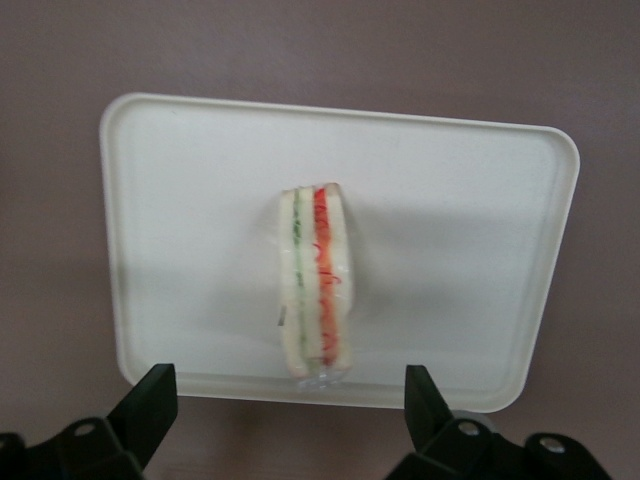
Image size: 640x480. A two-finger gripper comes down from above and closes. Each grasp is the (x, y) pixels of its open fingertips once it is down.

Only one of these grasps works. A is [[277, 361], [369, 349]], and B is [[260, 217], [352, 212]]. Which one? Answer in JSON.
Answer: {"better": "A", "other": "off_balance"}

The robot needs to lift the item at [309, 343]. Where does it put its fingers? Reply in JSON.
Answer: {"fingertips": [[260, 320], [369, 302]]}

